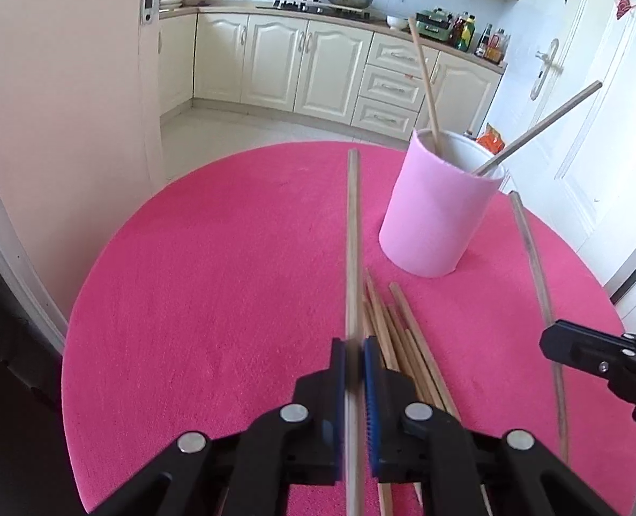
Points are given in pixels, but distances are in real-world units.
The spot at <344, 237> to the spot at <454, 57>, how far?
186.6 centimetres
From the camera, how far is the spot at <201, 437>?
6.7 centimetres
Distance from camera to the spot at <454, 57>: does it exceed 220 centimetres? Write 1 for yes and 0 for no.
0
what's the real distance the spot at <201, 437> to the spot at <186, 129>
220.0 centimetres
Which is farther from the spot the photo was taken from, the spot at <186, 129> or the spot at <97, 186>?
the spot at <186, 129>
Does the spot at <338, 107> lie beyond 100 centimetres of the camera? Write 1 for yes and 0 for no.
1
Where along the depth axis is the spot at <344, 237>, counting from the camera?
30.1 centimetres
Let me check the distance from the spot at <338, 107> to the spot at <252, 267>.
200.0 centimetres
